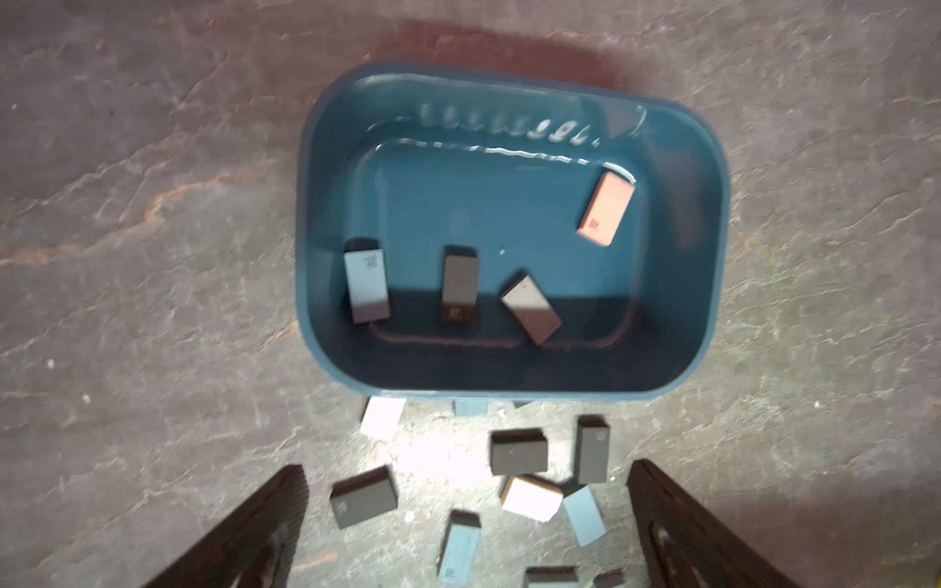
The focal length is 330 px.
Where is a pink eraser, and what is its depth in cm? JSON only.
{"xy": [605, 208], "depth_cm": 24.2}
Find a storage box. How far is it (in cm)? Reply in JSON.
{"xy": [306, 214], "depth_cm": 16.6}
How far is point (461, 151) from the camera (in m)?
0.232
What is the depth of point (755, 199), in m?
0.273
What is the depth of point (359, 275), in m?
0.220
